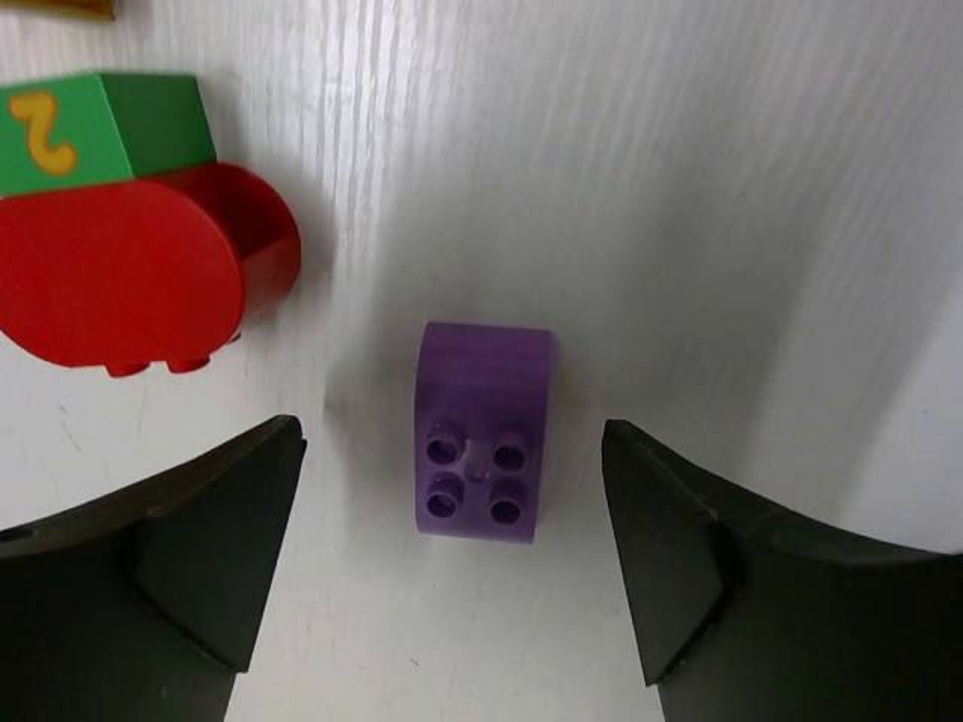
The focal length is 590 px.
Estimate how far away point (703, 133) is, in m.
0.13
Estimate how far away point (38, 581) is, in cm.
6.2
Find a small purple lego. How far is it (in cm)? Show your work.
Location: (482, 436)
Edge pixels: (466, 538), (489, 327)
Size in the image = √((489 - 466)² + (538 - 327)²) = 212 px
Physical size ≈ 5.5 cm
Depth = focal length × physical size / size in the image = 590 × 5.5 / 212 = 15.3 cm
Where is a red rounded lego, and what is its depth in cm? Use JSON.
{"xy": [136, 279], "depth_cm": 12.1}
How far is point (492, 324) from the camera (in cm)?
15.0
